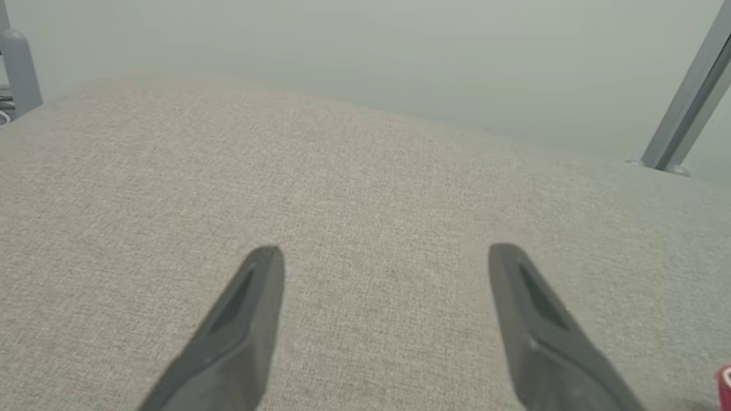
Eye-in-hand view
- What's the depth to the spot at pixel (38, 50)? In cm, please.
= 80.9
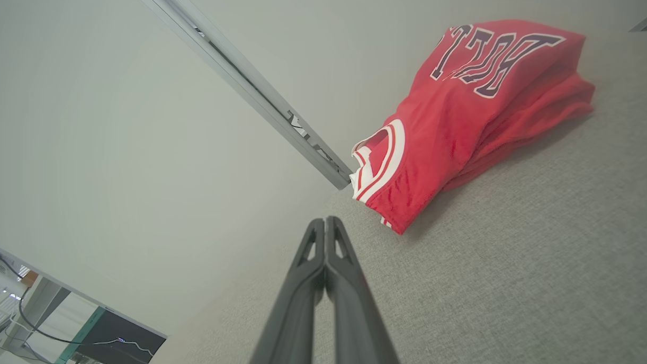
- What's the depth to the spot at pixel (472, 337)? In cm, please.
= 16.0
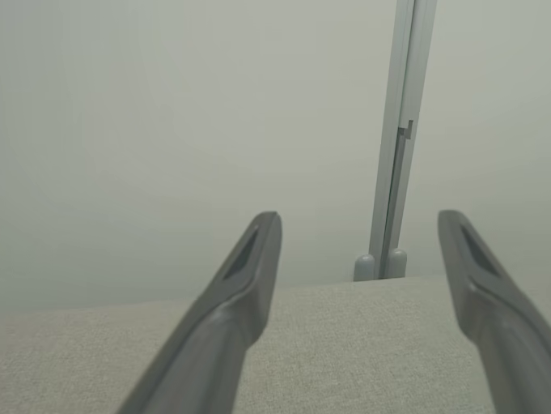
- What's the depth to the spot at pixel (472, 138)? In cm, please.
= 68.0
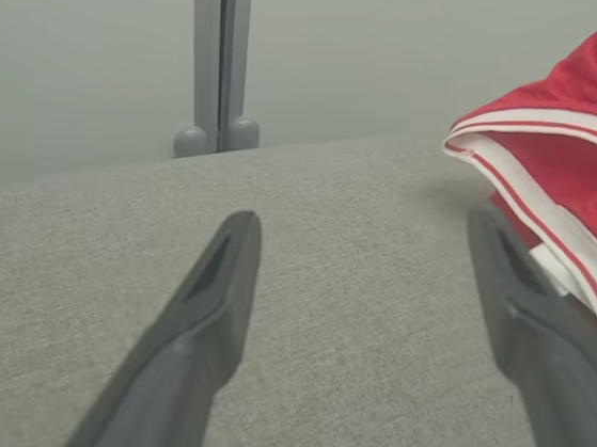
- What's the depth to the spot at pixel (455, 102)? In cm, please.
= 83.4
